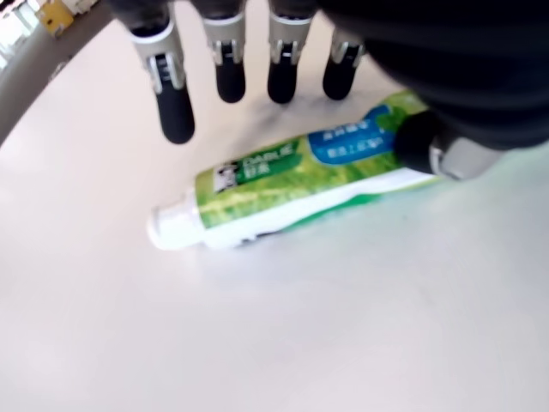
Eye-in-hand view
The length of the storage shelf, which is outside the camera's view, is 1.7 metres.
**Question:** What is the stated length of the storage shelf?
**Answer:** The storage shelf is 1.7 metres long.

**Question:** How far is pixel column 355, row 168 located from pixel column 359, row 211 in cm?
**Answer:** 2.0 cm

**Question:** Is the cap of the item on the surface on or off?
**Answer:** The cap is on.

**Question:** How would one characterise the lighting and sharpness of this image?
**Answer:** Brightly lit, overexposed and somewhat blurry.

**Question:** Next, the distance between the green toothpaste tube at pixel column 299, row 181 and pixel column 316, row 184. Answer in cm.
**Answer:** 0.5 cm

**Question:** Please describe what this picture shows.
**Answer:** A robotic hand with dark fingers is positioned over a green and white tube of Darlie toothpaste lying on a pale surface.

